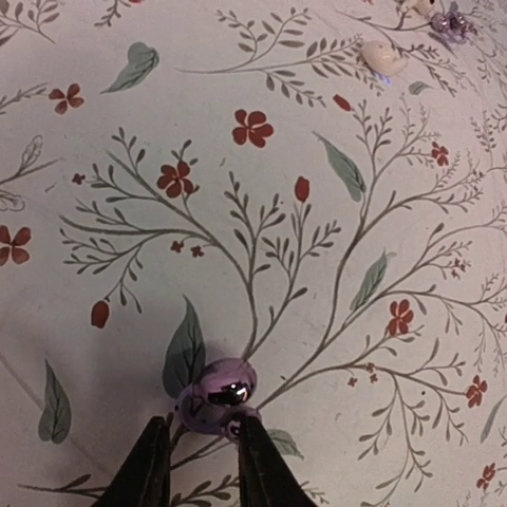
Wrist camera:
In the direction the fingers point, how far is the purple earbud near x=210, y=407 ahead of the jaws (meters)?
0.008 meters forward.
